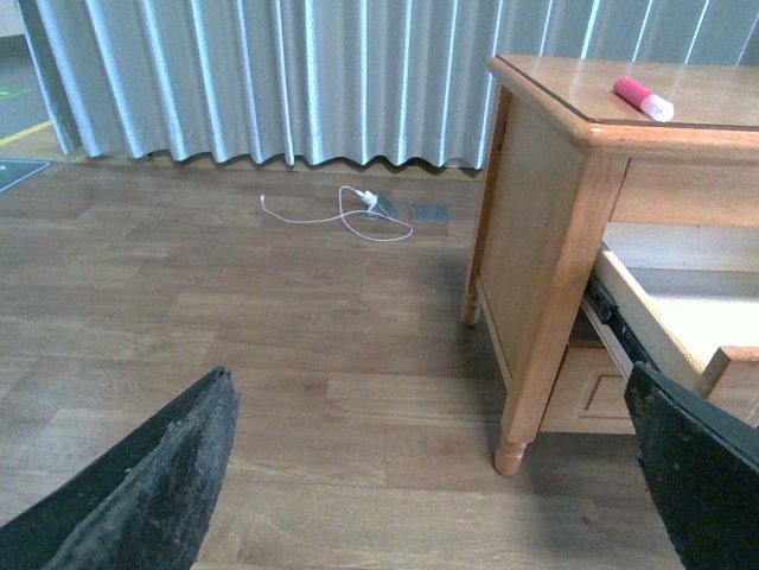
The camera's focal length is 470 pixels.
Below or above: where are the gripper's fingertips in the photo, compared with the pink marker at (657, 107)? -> Below
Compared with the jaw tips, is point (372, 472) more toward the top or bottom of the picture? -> Bottom
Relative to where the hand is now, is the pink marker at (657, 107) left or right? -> Right
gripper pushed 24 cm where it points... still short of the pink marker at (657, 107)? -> Yes
